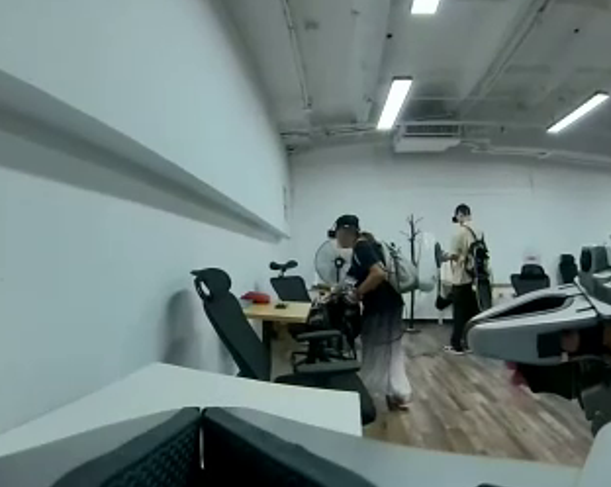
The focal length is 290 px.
Q: Can you tell how far the surface at x=420, y=331 is from the camera? A rough figure will do. Tell me briefly.
A: About 4.5 metres from the camera.
Q: please estimate depth for the surface at x=275, y=6
A rough figure will do. Tell me briefly.
A: Roughly 2.2 metres from the viewpoint.
Q: Depth estimate for the surface at x=320, y=73, please. A rough figure will do. Answer in a sentence.
A: It's roughly 3.5 metres from the lens.
Q: How much more remote from the camera is the surface at x=461, y=175 than the surface at x=20, y=171? A rough figure will do. Tell me briefly.
A: Looks like 4.7 metres.
Q: How far is the surface at x=412, y=368 from where the picture was taken? A rough figure will do. Answer in a sentence.
A: That's 2.9 metres.
Q: Could you work out the distance between the surface at x=420, y=331 and the surface at x=412, y=368? A rough figure will do. Answer in a sentence.
A: I'd say 1.7 metres.
